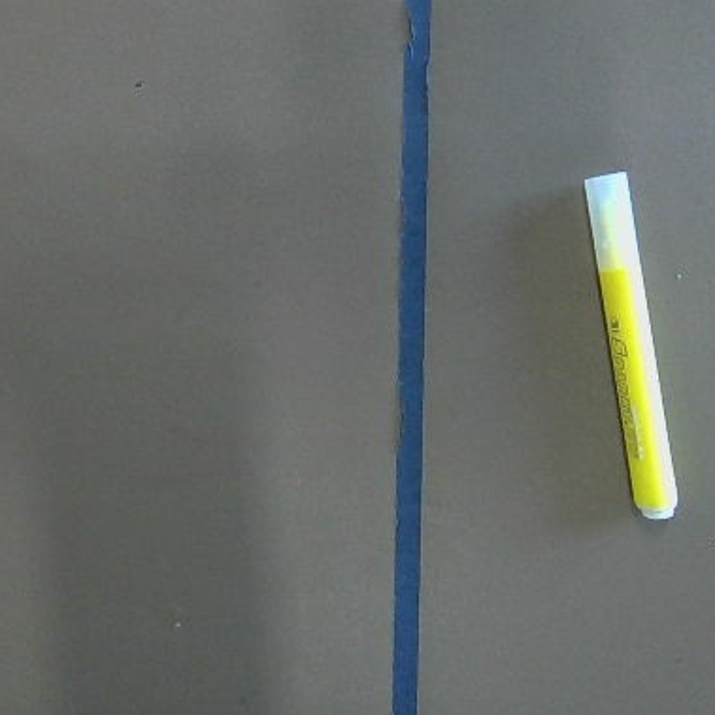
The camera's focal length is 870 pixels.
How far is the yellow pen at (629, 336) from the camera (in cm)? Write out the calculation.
Actual size ≈ 13.3 cm
Edge pixels: (604, 176), (658, 517)
Apparent size = √((658 − 604)² + (517 − 176)²) = 345 px
Depth = focal length × actual size ÷ apparent size = 870 × 13.3 ÷ 345 = 33.5 cm
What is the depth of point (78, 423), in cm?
35.5
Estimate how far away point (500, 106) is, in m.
0.34
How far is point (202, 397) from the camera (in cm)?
35.1
